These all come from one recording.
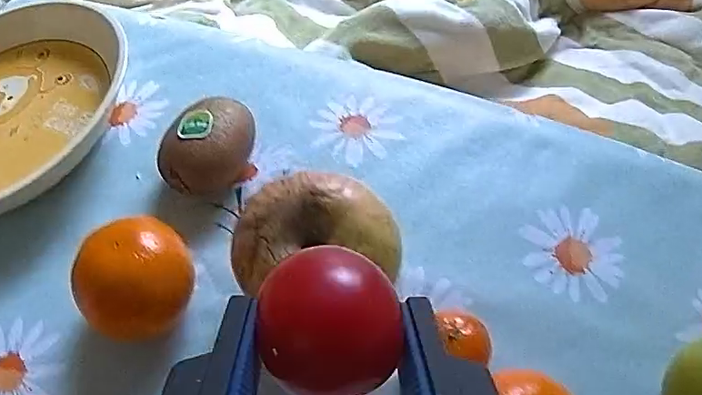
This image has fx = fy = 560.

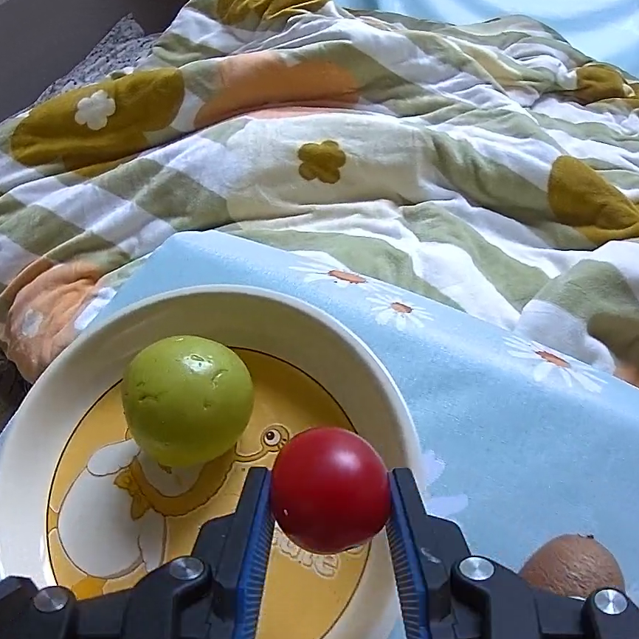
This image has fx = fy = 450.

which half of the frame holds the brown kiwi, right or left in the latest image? right
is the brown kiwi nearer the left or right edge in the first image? left
